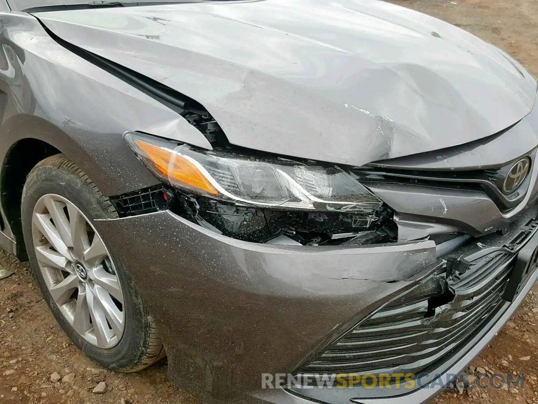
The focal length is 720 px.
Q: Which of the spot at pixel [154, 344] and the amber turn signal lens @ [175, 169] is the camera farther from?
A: The spot at pixel [154, 344] lies farther out.
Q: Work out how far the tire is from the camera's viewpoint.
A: The depth is 181 centimeters.
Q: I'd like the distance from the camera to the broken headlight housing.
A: It's about 157 centimeters away.
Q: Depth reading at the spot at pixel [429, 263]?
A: 159 centimeters or so.
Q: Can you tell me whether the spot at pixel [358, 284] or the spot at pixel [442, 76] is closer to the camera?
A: The nearer one is the spot at pixel [358, 284].
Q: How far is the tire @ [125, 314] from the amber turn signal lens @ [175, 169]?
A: 46 centimeters
